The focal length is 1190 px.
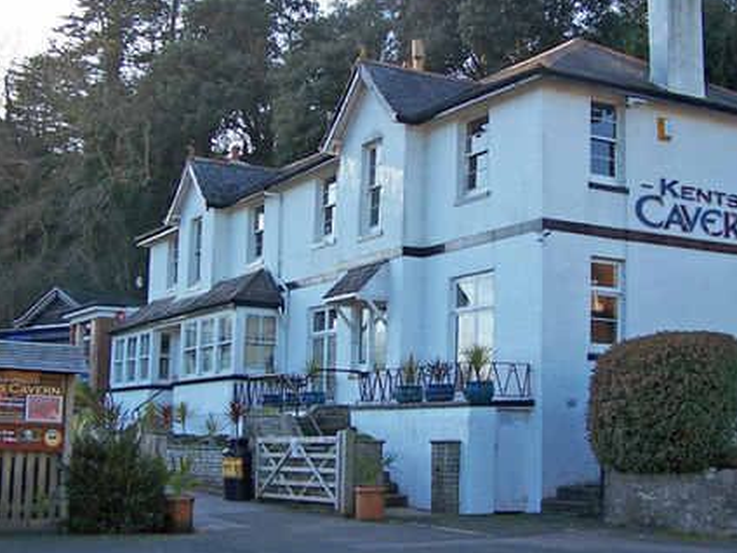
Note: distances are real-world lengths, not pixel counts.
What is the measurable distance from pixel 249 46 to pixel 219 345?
26860 millimetres

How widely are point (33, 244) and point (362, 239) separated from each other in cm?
3301

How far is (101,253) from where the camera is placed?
5157cm

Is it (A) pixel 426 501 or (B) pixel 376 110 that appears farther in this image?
(B) pixel 376 110

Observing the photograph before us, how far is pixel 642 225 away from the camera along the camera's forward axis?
21670 mm

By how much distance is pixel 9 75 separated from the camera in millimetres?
57163

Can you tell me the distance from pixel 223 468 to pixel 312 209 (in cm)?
822

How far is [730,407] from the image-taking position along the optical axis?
1651 cm

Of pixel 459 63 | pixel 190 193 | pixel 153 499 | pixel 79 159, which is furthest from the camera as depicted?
pixel 79 159

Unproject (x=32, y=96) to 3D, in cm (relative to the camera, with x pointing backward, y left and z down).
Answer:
(-5591, 1578, -845)

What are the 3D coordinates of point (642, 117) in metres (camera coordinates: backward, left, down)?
(-21.94, -5.11, -2.97)

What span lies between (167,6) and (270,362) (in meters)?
34.7

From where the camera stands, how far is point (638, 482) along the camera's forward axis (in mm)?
17368

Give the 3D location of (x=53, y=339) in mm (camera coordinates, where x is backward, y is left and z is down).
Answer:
(-45514, 11964, 2396)

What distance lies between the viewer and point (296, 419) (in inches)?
911

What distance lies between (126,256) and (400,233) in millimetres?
29050

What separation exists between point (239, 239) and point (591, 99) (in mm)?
13910

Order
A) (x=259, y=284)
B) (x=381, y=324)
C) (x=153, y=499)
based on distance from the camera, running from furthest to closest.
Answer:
(x=259, y=284) > (x=381, y=324) > (x=153, y=499)

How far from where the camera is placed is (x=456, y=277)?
22.8 m

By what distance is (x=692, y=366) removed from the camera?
16.6m

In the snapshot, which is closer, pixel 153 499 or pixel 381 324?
pixel 153 499

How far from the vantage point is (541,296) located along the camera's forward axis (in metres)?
20.3

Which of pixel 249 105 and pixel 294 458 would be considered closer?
pixel 294 458
